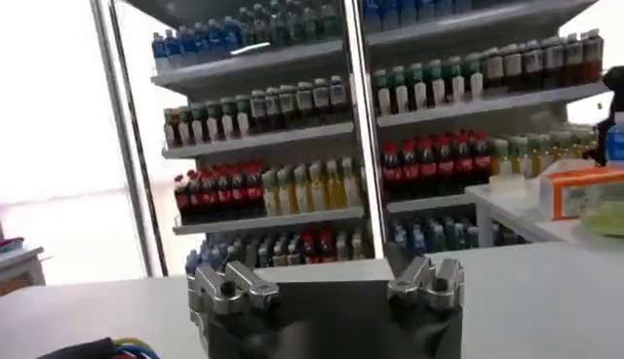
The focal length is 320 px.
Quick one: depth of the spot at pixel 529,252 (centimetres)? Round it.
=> Close to 57 centimetres.
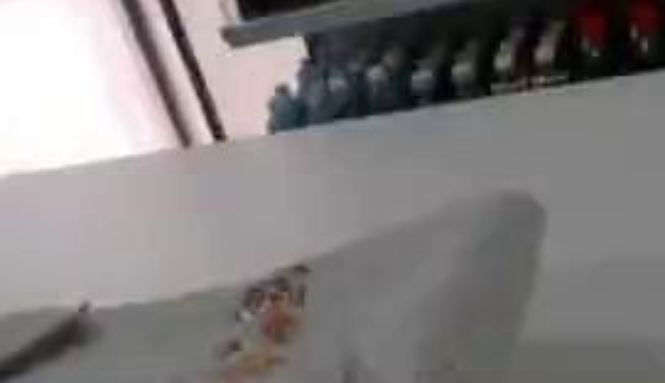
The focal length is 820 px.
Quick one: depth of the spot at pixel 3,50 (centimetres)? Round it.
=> Close to 265 centimetres.
